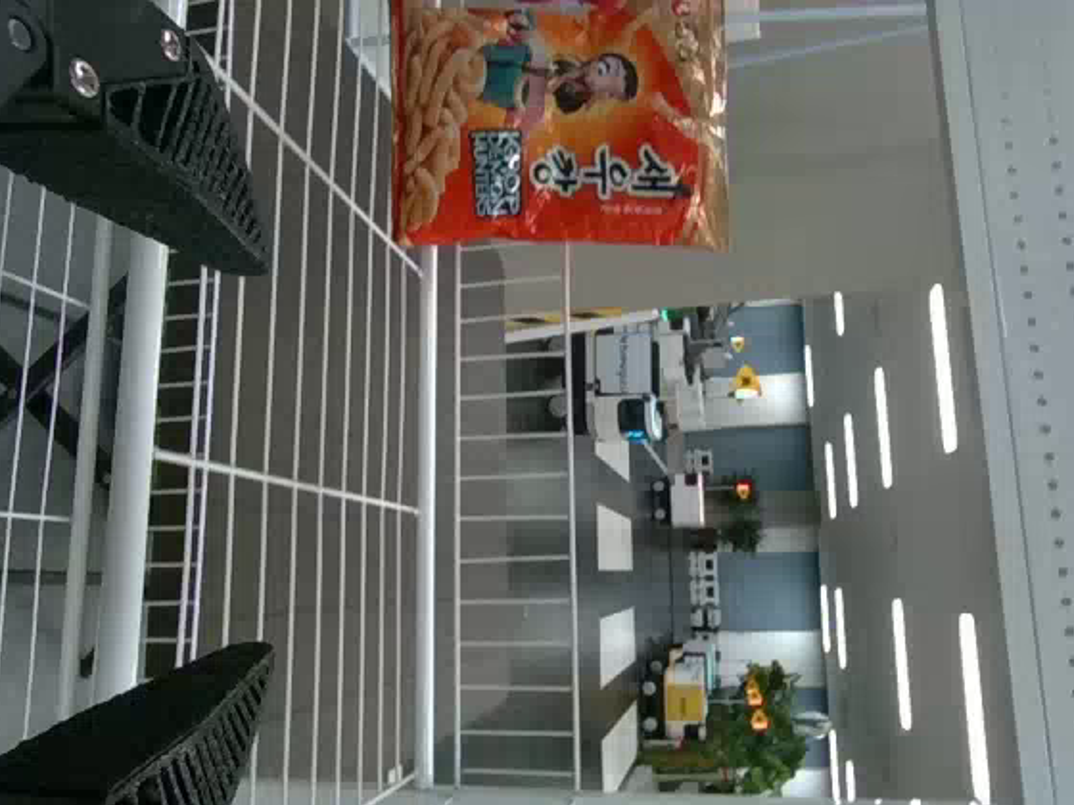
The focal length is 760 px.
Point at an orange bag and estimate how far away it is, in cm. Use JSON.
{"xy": [560, 125], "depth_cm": 45.9}
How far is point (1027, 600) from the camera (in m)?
0.406
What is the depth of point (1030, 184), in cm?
44.8
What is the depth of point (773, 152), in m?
1.534
